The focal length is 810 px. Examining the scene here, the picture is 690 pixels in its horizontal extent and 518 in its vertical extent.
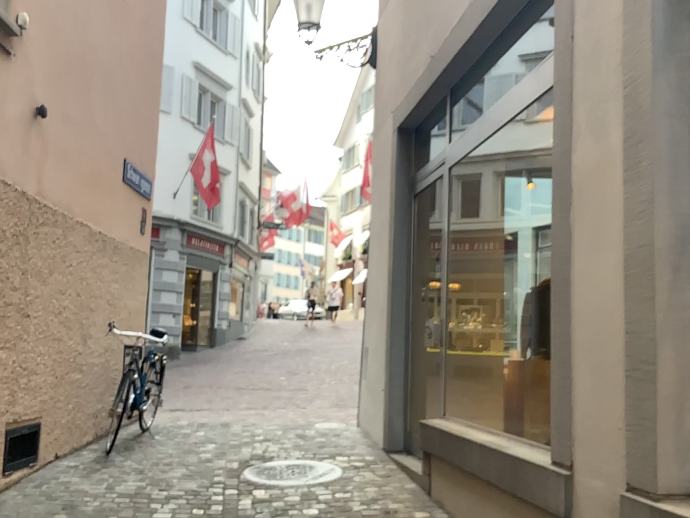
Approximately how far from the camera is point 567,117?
3333 mm

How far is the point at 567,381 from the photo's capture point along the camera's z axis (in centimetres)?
319

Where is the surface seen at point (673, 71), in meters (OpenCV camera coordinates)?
(1.07, -0.61, 2.63)

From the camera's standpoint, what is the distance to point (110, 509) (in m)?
4.58

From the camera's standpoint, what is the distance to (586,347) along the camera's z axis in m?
3.05

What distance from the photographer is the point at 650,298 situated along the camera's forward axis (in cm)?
263

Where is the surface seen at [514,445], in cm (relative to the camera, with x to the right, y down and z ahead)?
(79, 87, 378)

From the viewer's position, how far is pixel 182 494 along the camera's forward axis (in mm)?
4958

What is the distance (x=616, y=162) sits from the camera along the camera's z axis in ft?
9.43

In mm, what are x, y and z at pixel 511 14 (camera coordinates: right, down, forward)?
(899, -1320, 4378)

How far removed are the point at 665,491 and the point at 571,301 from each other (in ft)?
2.90

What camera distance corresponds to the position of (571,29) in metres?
3.33

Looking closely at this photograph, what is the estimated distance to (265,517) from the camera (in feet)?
14.9
